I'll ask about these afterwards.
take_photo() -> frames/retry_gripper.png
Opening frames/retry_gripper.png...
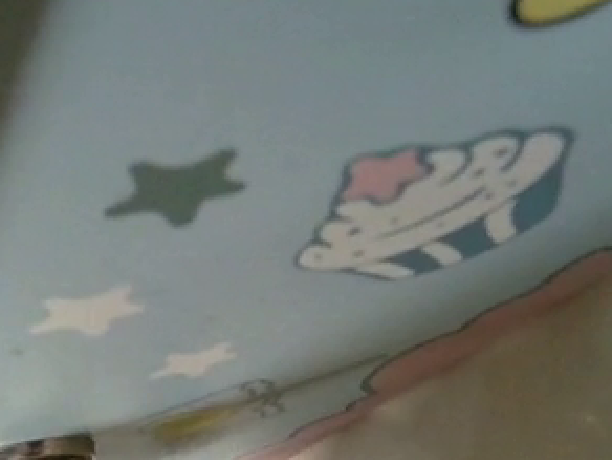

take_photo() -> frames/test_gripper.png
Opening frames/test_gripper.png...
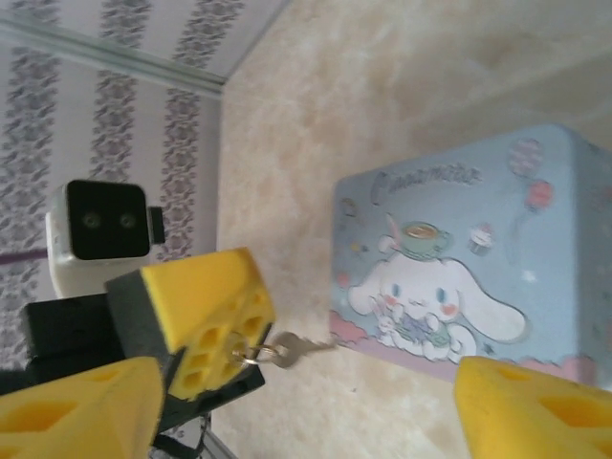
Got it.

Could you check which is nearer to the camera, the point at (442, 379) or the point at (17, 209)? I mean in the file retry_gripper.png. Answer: the point at (17, 209)
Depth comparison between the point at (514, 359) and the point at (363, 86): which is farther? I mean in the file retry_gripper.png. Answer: the point at (514, 359)
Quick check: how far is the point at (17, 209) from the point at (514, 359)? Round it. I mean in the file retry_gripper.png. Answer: approx. 5 cm
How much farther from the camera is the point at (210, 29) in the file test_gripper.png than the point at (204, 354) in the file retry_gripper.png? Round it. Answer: 62 cm
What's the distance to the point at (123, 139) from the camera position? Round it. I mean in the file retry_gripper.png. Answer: approx. 4 cm
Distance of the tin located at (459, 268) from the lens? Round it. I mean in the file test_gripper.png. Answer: approx. 20 cm
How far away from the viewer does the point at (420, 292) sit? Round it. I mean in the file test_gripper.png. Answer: approx. 22 cm
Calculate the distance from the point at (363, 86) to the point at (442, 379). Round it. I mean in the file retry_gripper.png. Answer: approx. 5 cm
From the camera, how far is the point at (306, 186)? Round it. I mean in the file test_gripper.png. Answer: approx. 48 cm
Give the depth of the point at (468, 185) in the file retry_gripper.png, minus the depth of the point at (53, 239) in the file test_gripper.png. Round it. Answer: -13 cm
